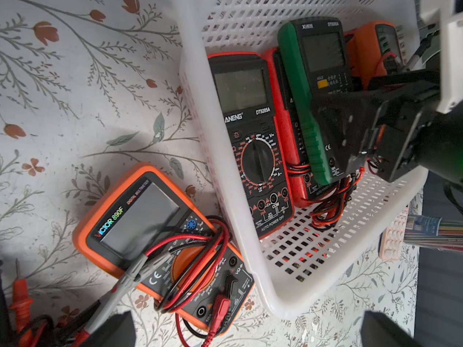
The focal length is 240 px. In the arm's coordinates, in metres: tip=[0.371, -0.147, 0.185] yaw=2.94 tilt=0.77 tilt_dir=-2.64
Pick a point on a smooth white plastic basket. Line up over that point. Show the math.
Smooth white plastic basket: at (234, 8)
Going straight down, the gripper lands at: (154, 256)
Error right in the image ≈ 0.056 m
Error up in the image ≈ 0.187 m
Image right, in the arm's axes = (cos(yaw), sin(yaw)) = (cos(2.94), sin(2.94)) = (-0.980, 0.200)
Image up, in the arm's axes = (-sin(yaw), cos(yaw)) = (-0.200, -0.980)
Move = error right · image right + error up · image up = 0.056 · (-0.980, 0.200) + 0.187 · (-0.200, -0.980) = (-0.092, -0.172) m
New position = tip + move = (0.371, -0.147) + (-0.092, -0.172) = (0.279, -0.319) m
Length of the move = √((-0.092)² + (-0.172)²) = 0.195 m
Lined up to begin with (within 0.02 m)? 0.195 ≥ 0.02, so no
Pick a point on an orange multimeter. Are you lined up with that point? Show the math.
Orange multimeter: at (144, 210)
Going straight down, the gripper lands at: (154, 256)
Error right in the image ≈ -0.006 m
Error up in the image ≈ 0.034 m
Image right, in the arm's axes = (cos(yaw), sin(yaw)) = (cos(2.94), sin(2.94)) = (-0.980, 0.200)
Image up, in the arm's axes = (-sin(yaw), cos(yaw)) = (-0.200, -0.980)
Move = error right · image right + error up · image up = -0.006 · (-0.980, 0.200) + 0.034 · (-0.200, -0.980) = (-0.001, -0.035) m
New position = tip + move = (0.371, -0.147) + (-0.001, -0.035) = (0.370, -0.182) m
Length of the move = √((-0.001)² + (-0.035)²) = 0.035 m
Lined up (within 0.02 m)? 0.035 ≥ 0.02, so no
